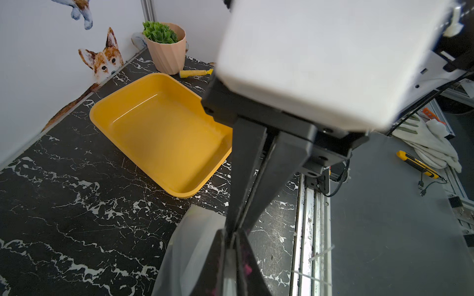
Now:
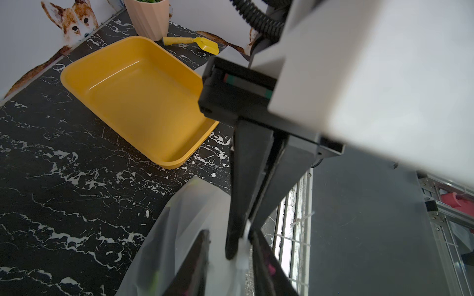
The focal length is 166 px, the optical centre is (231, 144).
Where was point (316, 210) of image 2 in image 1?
[336, 243]
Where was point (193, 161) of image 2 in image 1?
[206, 190]
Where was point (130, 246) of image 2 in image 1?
[143, 280]
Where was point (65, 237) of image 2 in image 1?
[83, 269]
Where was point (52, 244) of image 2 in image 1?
[71, 276]
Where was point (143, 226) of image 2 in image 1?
[156, 259]
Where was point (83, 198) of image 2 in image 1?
[102, 228]
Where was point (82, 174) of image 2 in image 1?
[102, 203]
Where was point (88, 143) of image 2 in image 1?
[109, 173]
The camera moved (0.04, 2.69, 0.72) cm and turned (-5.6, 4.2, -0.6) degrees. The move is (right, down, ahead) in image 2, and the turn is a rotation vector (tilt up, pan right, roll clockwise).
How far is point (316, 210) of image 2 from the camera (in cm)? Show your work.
Match in image 1: (336, 243)
Lens distortion: small, but non-square pixels can throw off triangulation
Depth by eye ≈ 45.0 cm
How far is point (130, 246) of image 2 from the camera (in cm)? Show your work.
Match in image 1: (143, 280)
Lens distortion: small, but non-square pixels can throw off triangulation
Depth by eye ≈ 32.6 cm
